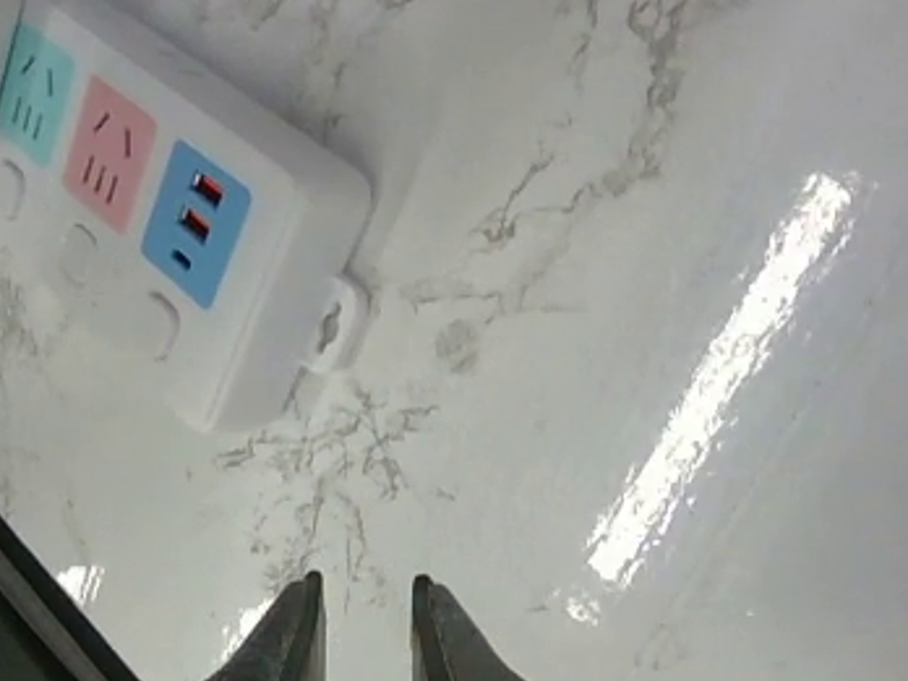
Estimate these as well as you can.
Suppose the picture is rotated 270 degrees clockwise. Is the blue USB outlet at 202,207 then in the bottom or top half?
bottom
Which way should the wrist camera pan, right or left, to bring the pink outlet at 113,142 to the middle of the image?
left
